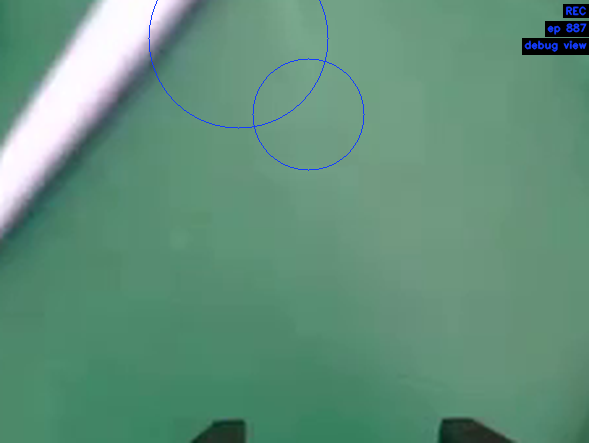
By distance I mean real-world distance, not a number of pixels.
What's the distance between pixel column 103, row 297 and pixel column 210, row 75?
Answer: about 5.1 centimeters
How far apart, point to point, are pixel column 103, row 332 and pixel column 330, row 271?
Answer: about 4.8 centimeters
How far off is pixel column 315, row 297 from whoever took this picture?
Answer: about 17.1 centimeters
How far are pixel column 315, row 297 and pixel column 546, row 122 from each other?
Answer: about 5.8 centimeters
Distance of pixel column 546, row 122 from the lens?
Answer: about 17.5 centimeters
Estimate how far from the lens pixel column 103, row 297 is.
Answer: about 17.2 centimeters
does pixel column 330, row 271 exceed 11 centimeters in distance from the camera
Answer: yes
